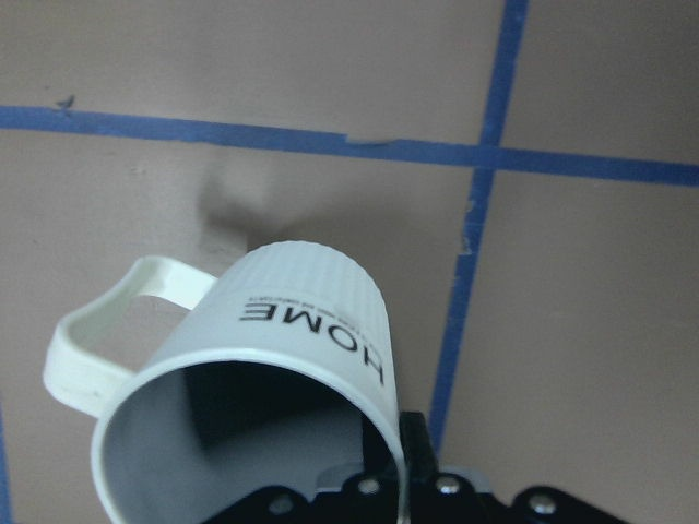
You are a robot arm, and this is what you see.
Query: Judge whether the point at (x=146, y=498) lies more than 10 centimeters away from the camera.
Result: yes
